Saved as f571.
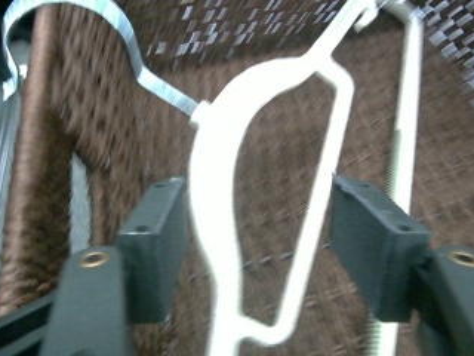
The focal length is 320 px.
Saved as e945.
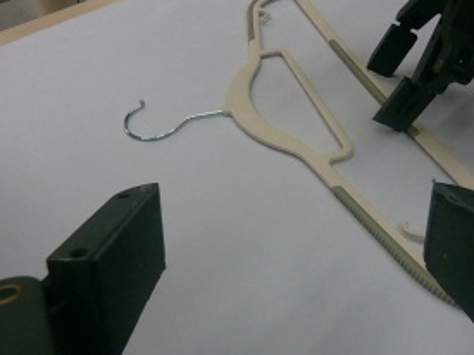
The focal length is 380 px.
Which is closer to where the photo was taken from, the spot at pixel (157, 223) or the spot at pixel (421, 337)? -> spot at pixel (157, 223)
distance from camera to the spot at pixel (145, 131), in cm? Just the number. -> 29.0
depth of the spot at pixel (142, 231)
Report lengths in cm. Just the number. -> 8.7
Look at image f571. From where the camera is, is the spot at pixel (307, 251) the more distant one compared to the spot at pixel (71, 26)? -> Yes.
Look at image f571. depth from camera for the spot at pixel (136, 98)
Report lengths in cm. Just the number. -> 24.9
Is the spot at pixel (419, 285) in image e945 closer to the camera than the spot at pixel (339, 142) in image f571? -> Yes.
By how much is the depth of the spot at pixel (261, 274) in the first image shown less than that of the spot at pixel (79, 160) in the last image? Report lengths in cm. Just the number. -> 8.5
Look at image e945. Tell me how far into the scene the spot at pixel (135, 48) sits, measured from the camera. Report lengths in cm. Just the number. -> 37.9
